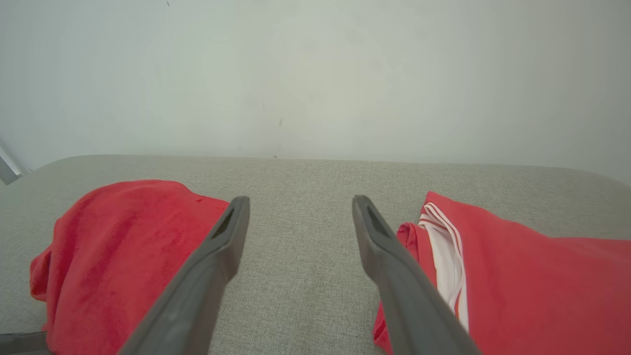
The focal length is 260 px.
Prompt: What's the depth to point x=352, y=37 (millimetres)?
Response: 435 millimetres

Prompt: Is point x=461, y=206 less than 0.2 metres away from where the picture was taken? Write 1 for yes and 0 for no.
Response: 0

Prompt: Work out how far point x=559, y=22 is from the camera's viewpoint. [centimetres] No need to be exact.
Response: 37 centimetres

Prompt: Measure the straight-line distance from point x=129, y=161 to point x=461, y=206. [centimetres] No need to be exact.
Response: 52 centimetres

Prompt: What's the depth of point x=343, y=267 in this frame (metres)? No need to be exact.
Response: 0.23 metres

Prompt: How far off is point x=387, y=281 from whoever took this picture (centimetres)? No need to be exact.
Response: 7 centimetres

